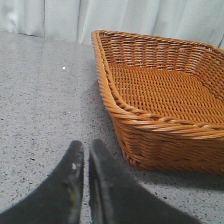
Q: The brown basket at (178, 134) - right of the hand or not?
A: Yep
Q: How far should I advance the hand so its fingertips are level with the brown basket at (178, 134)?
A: 64 millimetres
